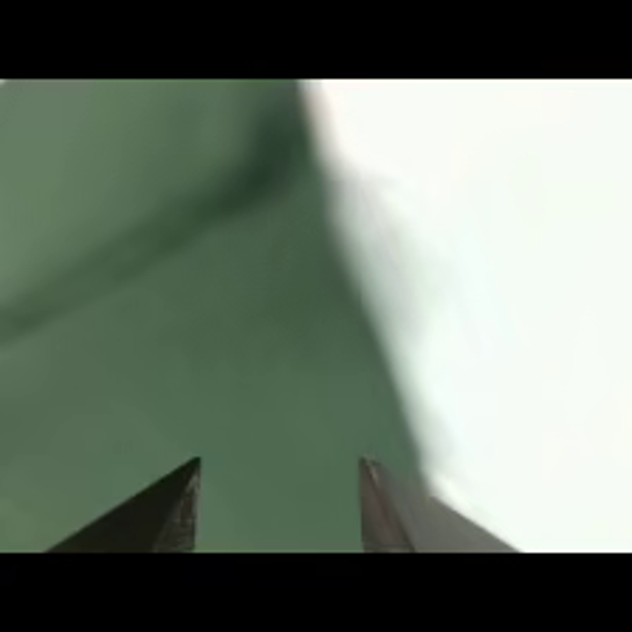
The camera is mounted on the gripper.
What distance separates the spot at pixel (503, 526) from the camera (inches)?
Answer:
9.7
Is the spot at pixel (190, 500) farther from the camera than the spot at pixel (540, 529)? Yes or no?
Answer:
No
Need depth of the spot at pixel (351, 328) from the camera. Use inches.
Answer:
10.7
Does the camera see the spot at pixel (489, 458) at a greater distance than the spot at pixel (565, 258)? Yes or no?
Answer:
Yes
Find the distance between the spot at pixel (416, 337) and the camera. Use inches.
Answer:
9.9
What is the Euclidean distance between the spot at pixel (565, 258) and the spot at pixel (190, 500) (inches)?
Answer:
5.6
